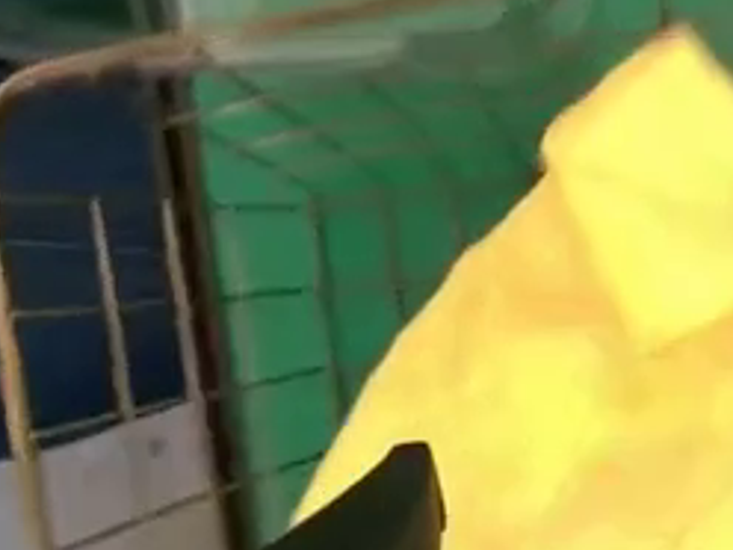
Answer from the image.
<question>Based on this photo, what's the distance between the point at <628, 548> and the point at <486, 252>? I need it in mm.</question>
<answer>That's roughly 89mm.</answer>
<question>How far is the point at <409, 93> located from the point at <418, 524>? I need it in mm.</question>
<answer>approx 270mm</answer>
<question>Which of the point at <486, 252> and the point at <418, 524> is at the front, depth-wise?</question>
<answer>That's the point at <418, 524>.</answer>
<question>For the point at <595, 507> and the point at <409, 93>, whose distance to the camera is larger?</question>
<answer>The point at <409, 93> is more distant.</answer>
<question>Does the point at <424, 530> appear deeper in the image than the point at <72, 128>?</question>
<answer>no</answer>
<question>I'm checking: the point at <628, 548> further than 100mm from the camera?</question>
<answer>yes</answer>
<question>Quick check: how far is the point at <595, 507> from the point at <72, 128>? I need it in mm.</question>
<answer>roughly 350mm</answer>
